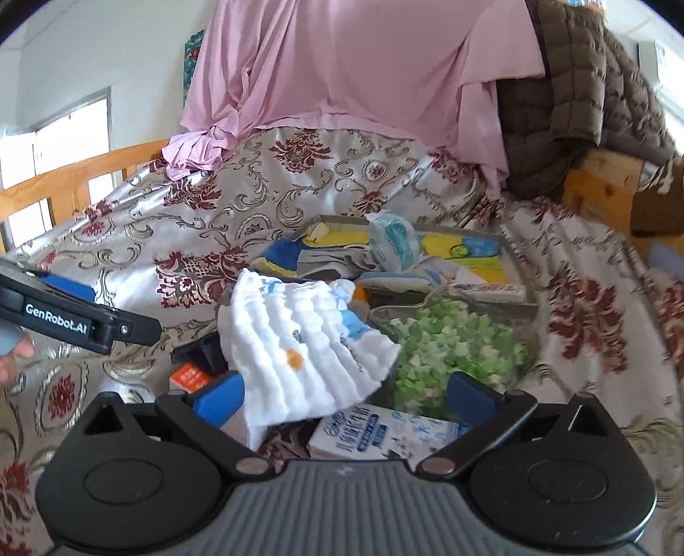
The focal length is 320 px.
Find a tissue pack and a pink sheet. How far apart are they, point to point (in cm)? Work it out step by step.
Tissue pack: at (391, 246), depth: about 36.4 cm
Pink sheet: at (355, 73), depth: about 88.3 cm
Gap across the image: about 70.3 cm
Depth gap = 88.3 - 36.4 = 51.9 cm
Straight-line distance = sqrt(gap across the image^2 + depth gap^2) = sqrt(70.3^2 + 51.9^2) = 87.4 cm
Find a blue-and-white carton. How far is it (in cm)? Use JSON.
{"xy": [376, 436], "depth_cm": 21.0}
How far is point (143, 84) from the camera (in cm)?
98.3
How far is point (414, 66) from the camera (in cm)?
85.5
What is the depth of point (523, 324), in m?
0.272
